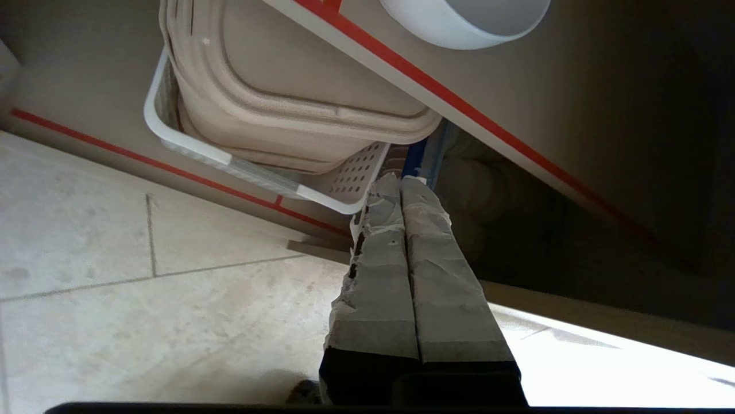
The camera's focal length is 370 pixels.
Tell me how far into the scene point (530, 167) sits, measured from the camera. Reply in plain English.
0.313 meters or so.
Quick one: depth of point (435, 150)? Reply in plain English.
The camera is 0.503 meters from point (435, 150).
In this picture, how far from the camera is point (153, 53)? Reply in plain English.
Somewhere near 0.509 meters.
how far away is point (516, 90) from point (285, 306)
Reply in plain English.
Roughly 0.560 meters.
How far does point (435, 150) sit from point (22, 223)? Reply in plain English.
Close to 0.568 meters.
